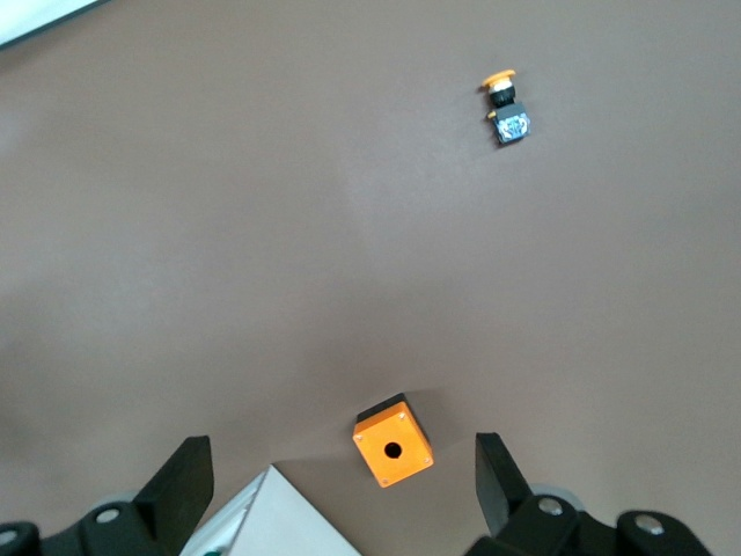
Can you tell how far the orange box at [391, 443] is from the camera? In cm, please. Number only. 54.8
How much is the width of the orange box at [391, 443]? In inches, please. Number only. 3.1
